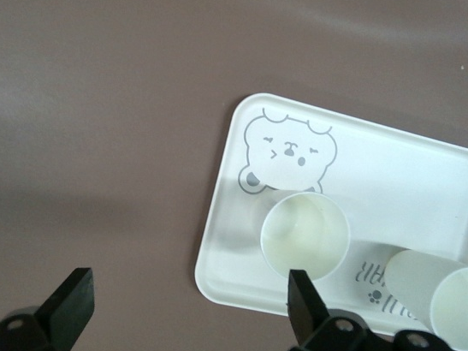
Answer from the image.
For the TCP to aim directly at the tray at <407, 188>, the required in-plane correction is two hundred thirty millimetres right and fourteen millimetres up.
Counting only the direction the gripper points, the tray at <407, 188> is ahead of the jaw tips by two hundred seven millimetres.
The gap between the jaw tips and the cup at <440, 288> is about two hundred forty-eight millimetres.
